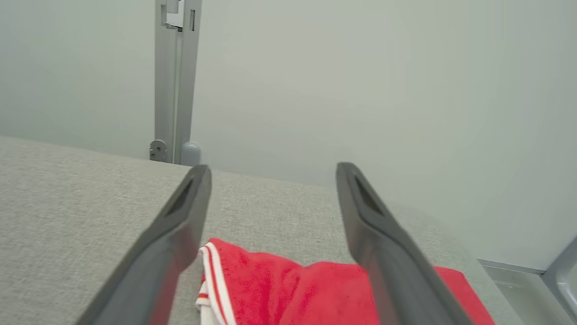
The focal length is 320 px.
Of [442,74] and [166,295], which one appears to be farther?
[442,74]

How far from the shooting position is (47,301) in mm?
198

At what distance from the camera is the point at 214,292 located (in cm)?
22.9

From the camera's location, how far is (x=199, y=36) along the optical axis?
1.826 ft

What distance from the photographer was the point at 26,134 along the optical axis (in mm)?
618

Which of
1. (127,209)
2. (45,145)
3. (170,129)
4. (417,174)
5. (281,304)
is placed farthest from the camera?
(417,174)

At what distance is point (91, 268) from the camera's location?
22.7 cm

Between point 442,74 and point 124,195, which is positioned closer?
point 124,195

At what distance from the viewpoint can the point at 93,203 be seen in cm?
28.4

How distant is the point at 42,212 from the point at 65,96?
0.438m

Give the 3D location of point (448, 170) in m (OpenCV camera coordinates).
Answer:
(0.343, 0.017, 0.713)

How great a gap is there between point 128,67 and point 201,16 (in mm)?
170

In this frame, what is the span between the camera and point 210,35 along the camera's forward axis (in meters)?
0.556

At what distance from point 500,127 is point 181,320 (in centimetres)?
69.3

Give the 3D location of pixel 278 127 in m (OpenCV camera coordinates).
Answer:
(-0.022, -0.072, 0.654)

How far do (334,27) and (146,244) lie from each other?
561 mm

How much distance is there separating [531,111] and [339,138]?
1.221 feet

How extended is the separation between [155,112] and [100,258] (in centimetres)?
44.1

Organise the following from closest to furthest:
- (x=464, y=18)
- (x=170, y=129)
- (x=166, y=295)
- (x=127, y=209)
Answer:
(x=166, y=295) → (x=127, y=209) → (x=464, y=18) → (x=170, y=129)

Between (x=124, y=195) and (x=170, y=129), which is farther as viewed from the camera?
(x=170, y=129)

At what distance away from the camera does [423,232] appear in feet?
1.316

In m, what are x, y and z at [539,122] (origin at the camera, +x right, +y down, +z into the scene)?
(0.499, -0.080, 0.658)

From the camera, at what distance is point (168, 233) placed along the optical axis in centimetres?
7.7
